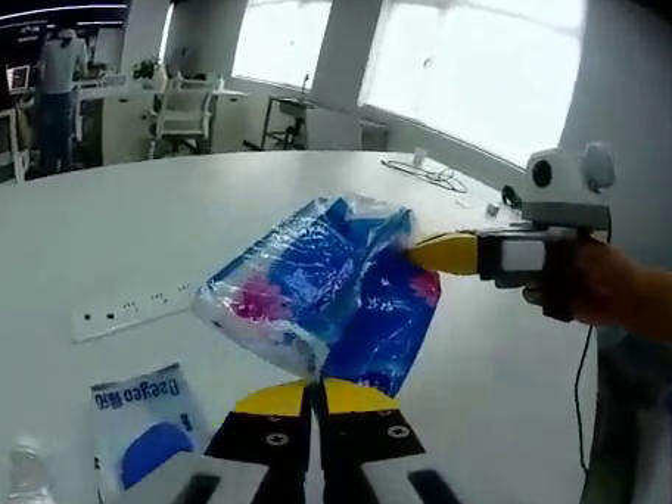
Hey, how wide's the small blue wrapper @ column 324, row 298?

101 millimeters

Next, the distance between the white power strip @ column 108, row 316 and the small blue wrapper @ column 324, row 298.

327 millimeters

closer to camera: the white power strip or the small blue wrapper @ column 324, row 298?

The small blue wrapper

